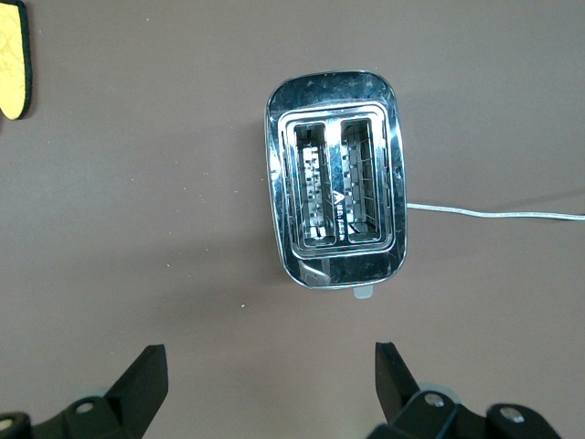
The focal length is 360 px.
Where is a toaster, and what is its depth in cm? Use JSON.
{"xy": [335, 178], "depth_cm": 40.2}
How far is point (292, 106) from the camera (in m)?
0.390
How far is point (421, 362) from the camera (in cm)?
61.2
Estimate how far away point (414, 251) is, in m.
0.590
